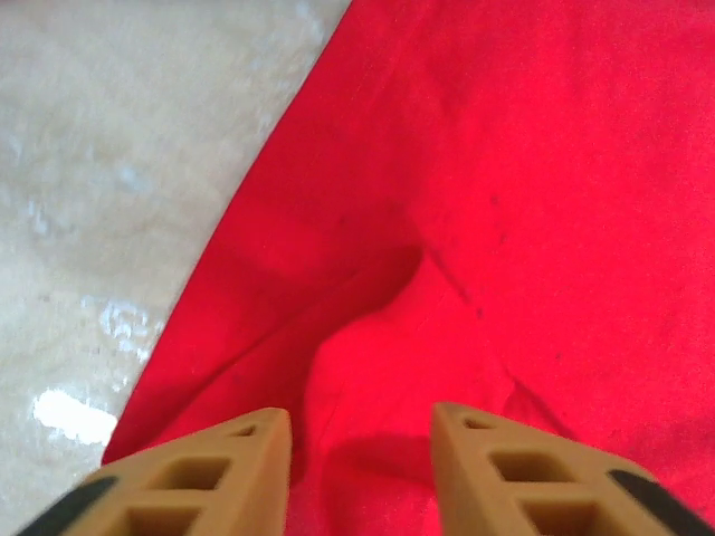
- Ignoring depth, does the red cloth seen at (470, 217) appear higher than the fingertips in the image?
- yes
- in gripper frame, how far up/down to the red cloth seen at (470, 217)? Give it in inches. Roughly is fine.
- up by 1 in
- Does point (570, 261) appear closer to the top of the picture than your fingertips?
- yes
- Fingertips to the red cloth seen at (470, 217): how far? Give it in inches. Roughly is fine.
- 3 in
